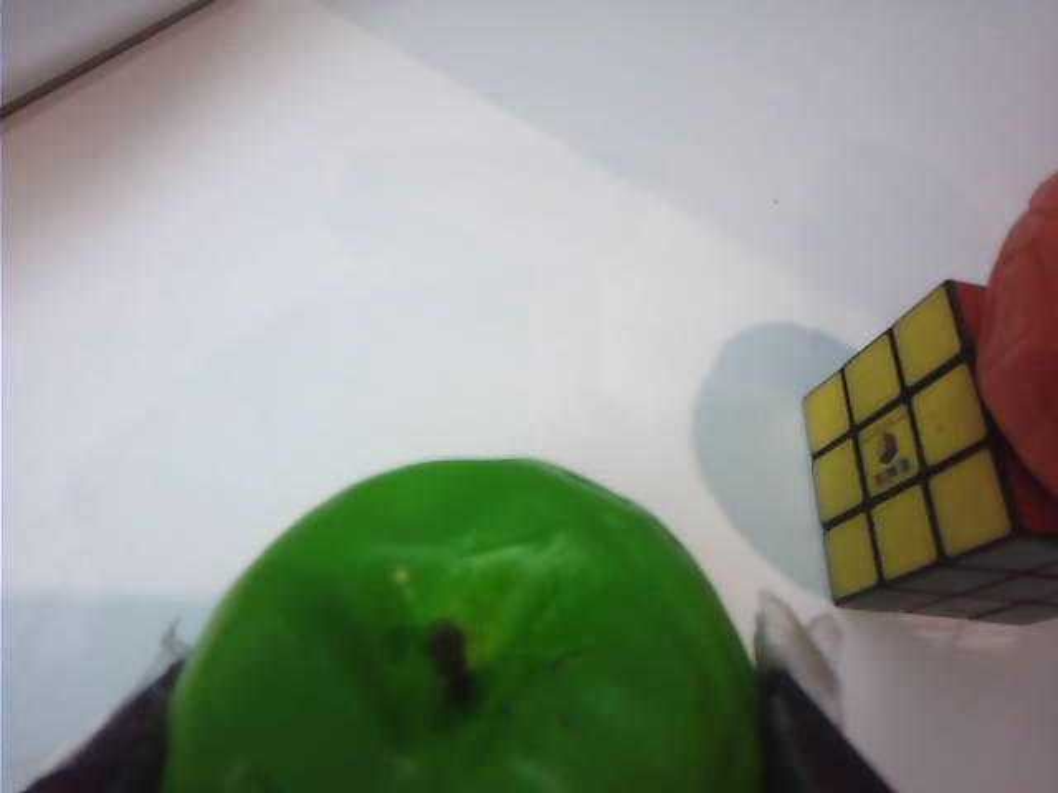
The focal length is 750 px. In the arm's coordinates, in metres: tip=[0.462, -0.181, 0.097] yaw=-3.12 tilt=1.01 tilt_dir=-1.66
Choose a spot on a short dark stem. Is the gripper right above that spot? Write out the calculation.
Short dark stem: at (447, 645)
Going straight down, the gripper lands at: (469, 698)
Gap right in the image ≈ -0.004 m
Gap up in the image ≈ 0.005 m
Image right, in the arm's axes = (cos(yaw), sin(yaw)) = (cos(-3.12), sin(-3.12)) = (-1.000, -0.022)
Image up, in the arm's axes = (-sin(yaw), cos(yaw)) = (0.022, -1.000)
Move = gap right * image right + gap up * image up = -0.004 * (-1.000, -0.022) + 0.005 * (0.022, -1.000) = (0.004, -0.005) m
Goal = tip + move = (0.462, -0.181) + (0.004, -0.005) = (0.466, -0.186) m
Distance to move = sqrt(0.004^2 + (-0.005)^2) = 0.006 m
Lined up (within 0.02 m)? 0.006 < 0.02, so yes
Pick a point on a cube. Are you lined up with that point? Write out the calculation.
Cube: at (938, 521)
Going straight down, the gripper lands at: (469, 698)
Gap right in the image ≈ 0.091 m
Gap up in the image ≈ 0.039 m
Image right, in the arm's axes = (cos(yaw), sin(yaw)) = (cos(-3.12), sin(-3.12)) = (-1.000, -0.022)
Image up, in the arm's axes = (-sin(yaw), cos(yaw)) = (0.022, -1.000)
Move = gap right * image right + gap up * image up = 0.091 * (-1.000, -0.022) + 0.039 * (0.022, -1.000) = (-0.090, -0.041) m
Goal = tip + move = (0.462, -0.181) + (-0.090, -0.041) = (0.372, -0.222) m
Distance to move = sqrt((-0.090)^2 + (-0.041)^2) = 0.099 m
Lined up (within 0.02 m)? 0.099 >= 0.02, so no
